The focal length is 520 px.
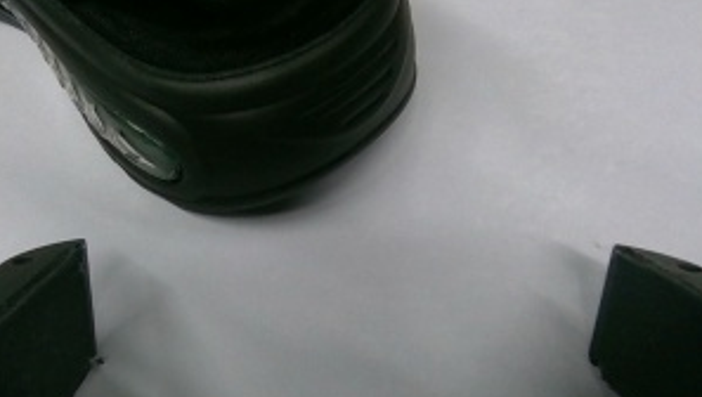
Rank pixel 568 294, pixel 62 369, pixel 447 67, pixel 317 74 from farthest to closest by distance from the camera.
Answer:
pixel 447 67 > pixel 568 294 > pixel 317 74 > pixel 62 369

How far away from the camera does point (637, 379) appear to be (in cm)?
8.0

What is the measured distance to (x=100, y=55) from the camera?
0.286 feet

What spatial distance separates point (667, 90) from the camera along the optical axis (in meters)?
0.141

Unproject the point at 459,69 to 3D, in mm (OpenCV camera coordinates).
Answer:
(27, -33, 137)

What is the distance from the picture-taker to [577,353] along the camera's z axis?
10.4 cm

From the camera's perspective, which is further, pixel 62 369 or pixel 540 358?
pixel 540 358

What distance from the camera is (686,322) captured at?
0.073 m

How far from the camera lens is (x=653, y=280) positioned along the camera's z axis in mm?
78

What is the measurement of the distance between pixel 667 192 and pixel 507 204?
0.038 meters

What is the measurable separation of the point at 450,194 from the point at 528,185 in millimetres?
18

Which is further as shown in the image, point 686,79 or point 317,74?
point 686,79

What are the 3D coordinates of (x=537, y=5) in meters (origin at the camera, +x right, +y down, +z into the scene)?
(0.051, -0.053, 0.151)

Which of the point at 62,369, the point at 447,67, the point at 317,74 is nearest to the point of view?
the point at 62,369

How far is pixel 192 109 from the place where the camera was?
0.085 meters

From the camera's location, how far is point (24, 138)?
0.365 ft

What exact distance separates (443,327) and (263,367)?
0.036m

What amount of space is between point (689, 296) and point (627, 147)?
2.61 inches

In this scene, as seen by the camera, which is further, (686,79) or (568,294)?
(686,79)

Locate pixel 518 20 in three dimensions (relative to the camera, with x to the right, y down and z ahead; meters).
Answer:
(0.045, -0.048, 0.147)

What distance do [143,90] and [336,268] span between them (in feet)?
0.166

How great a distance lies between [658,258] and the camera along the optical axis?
82mm

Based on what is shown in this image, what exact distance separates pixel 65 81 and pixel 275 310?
58mm
